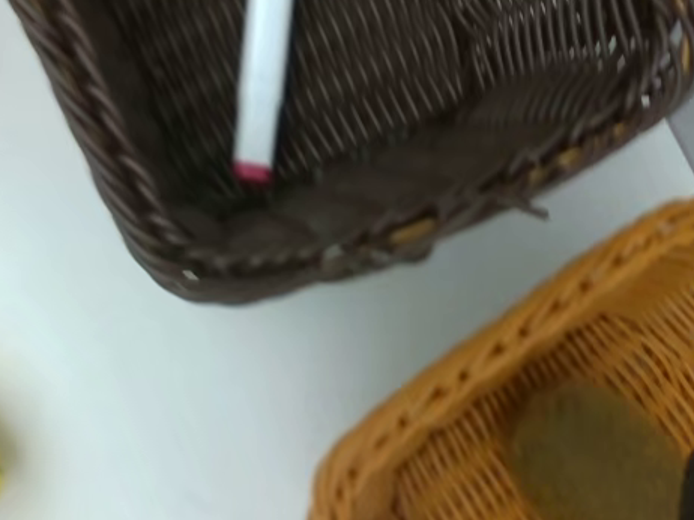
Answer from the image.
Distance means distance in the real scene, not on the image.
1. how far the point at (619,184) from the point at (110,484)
239 millimeters.
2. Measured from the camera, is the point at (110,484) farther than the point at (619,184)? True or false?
False.
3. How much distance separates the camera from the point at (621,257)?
308 millimeters.
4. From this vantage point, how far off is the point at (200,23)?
344 millimeters.
